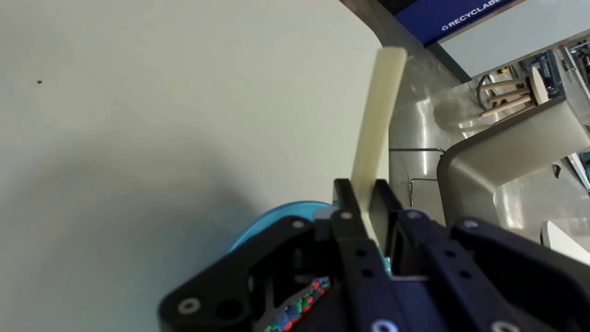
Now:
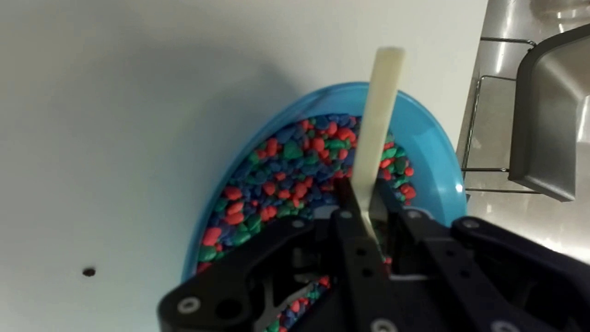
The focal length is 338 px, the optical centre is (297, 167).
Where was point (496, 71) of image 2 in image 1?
[423, 174]
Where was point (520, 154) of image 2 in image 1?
hidden
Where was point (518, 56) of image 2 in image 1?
[434, 161]
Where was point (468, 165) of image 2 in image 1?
hidden
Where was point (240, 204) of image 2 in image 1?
hidden
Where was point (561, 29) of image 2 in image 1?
[465, 136]
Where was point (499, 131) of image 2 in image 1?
hidden
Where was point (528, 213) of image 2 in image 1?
hidden
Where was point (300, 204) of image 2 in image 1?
hidden
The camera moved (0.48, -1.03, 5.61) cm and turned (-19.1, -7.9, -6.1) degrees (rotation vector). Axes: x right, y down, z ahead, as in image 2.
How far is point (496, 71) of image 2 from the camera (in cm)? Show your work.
In image 1: (423, 174)
Lens distortion: small
Corrected for the turn = (423, 174) rotated by (19.1, 7.9, 6.1) degrees = (492, 72)
Disparity in x = 492 - 496 = -4 px, too small to triangulate
Estimated depth ~ 176.1 cm
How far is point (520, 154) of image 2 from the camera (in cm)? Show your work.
In image 1: hidden, so can't triangulate
Estimated depth ~ 103.9 cm
